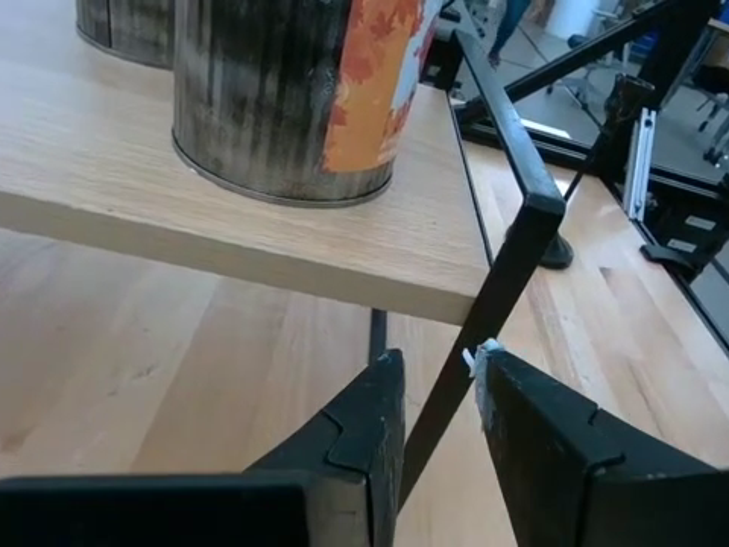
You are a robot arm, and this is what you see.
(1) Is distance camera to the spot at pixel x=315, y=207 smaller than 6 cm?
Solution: No.
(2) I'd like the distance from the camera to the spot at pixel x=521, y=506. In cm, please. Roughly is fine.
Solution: Approx. 8 cm.
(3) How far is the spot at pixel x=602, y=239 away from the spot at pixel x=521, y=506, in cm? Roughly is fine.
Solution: Approx. 51 cm.
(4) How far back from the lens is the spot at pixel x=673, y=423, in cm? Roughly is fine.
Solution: Approx. 33 cm.
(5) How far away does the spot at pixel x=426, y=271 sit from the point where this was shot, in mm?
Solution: Approx. 137 mm.
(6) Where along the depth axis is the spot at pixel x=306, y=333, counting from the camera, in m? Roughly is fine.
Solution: Approx. 0.31 m.
